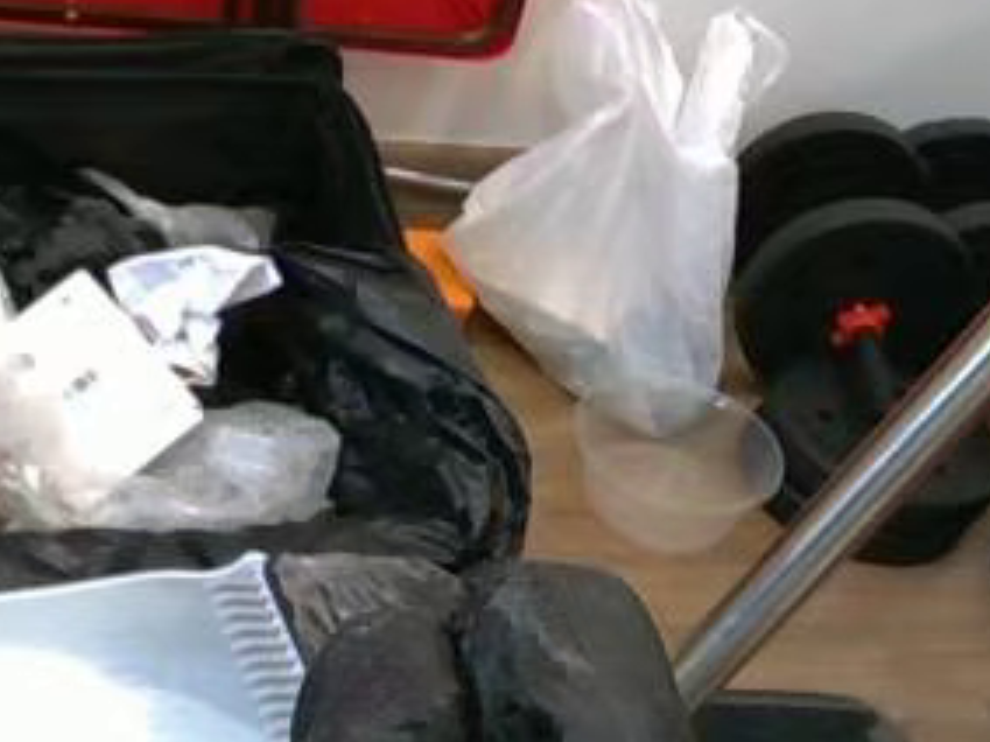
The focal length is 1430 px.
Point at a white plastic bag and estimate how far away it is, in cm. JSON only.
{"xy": [592, 243], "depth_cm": 124.1}
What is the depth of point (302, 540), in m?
0.80
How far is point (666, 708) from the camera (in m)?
0.08
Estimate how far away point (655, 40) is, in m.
1.25
